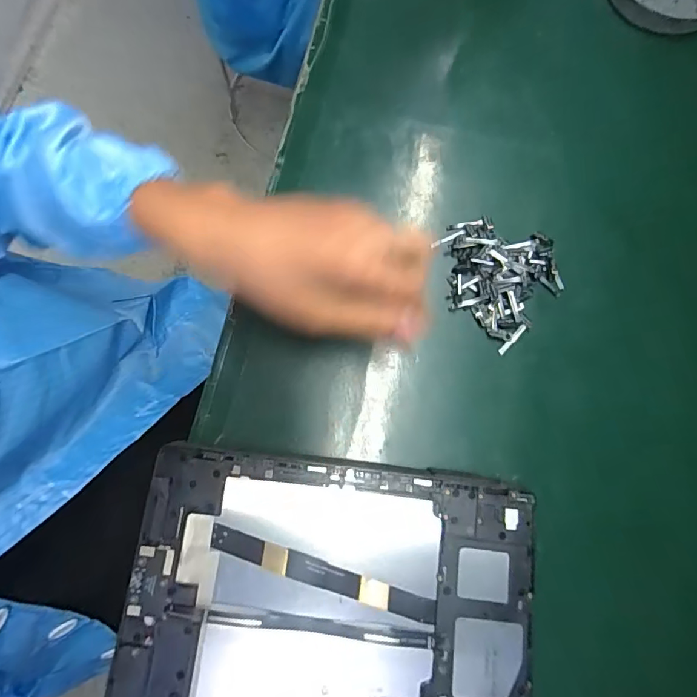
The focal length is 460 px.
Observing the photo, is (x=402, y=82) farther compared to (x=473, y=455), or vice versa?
(x=402, y=82)

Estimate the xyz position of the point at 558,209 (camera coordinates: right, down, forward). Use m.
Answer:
(0.174, -0.117, 0.376)

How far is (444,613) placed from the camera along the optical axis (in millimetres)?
303

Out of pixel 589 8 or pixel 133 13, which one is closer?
pixel 589 8

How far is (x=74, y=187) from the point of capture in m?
0.262

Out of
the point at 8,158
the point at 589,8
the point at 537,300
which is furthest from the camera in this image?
the point at 589,8

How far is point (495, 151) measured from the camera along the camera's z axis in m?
0.376

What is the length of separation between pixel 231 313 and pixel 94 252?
4.12 inches

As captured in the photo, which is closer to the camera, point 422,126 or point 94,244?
point 94,244

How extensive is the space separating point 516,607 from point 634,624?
97 mm

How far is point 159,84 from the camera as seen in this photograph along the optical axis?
4.270ft

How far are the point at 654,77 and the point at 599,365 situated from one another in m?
0.270

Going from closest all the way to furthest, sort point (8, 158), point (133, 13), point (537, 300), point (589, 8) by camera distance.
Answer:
point (8, 158) → point (537, 300) → point (589, 8) → point (133, 13)

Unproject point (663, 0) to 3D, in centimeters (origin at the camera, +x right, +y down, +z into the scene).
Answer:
(29.0, -32.1, 39.5)

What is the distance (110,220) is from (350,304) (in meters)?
0.155

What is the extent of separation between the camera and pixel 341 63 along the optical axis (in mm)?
388

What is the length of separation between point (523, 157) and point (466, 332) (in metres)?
0.162

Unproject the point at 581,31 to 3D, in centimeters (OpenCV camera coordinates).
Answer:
(21.3, -29.1, 39.6)

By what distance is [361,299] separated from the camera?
261 millimetres

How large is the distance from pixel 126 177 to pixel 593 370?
35.3 cm

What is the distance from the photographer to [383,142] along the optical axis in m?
0.375

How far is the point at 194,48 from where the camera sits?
1.270 metres

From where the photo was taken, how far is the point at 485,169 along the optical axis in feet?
1.233
